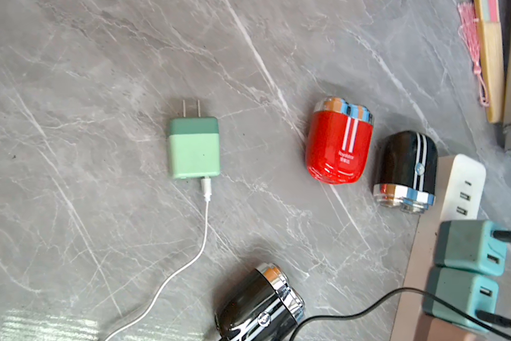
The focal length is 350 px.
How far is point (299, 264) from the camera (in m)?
0.321
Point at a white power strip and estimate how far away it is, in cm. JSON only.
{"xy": [459, 171], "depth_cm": 33.7}
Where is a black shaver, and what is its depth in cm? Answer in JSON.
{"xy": [259, 313], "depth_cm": 27.5}
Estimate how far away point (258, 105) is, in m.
0.323
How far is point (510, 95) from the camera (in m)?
0.364
